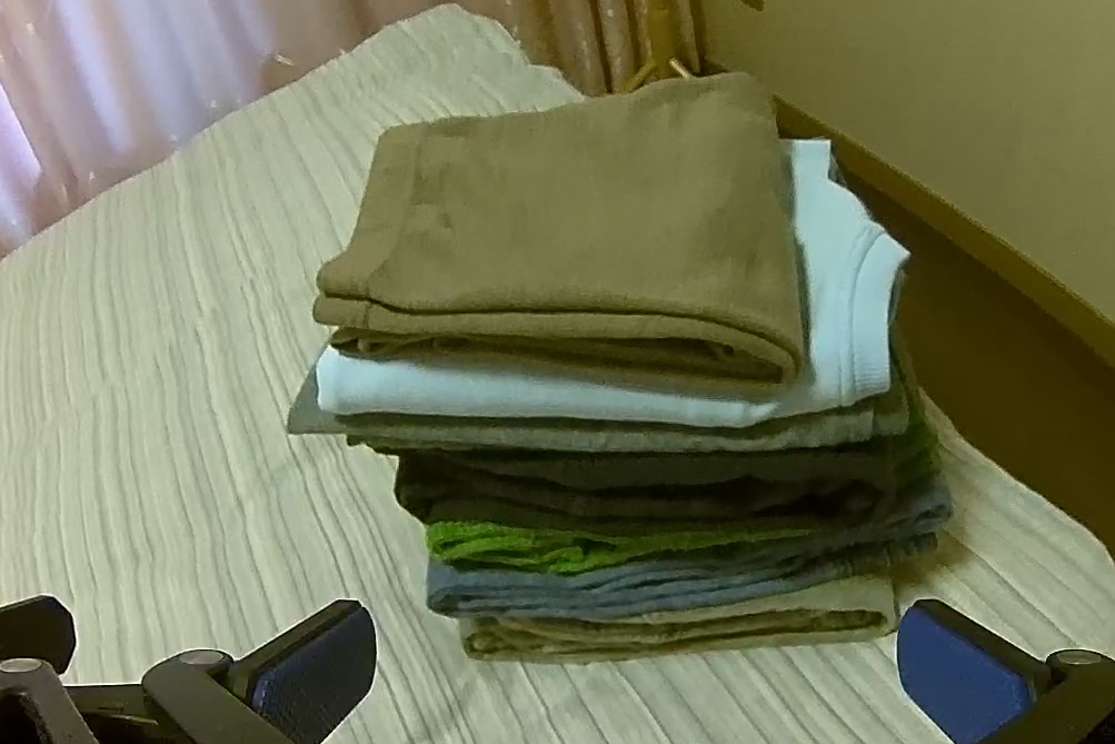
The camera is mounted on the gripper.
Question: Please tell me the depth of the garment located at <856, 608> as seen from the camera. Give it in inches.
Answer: 18.5 inches.

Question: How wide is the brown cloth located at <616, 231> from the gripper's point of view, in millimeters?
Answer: 208 millimeters.

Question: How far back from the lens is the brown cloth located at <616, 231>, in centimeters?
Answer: 36.3 centimeters.

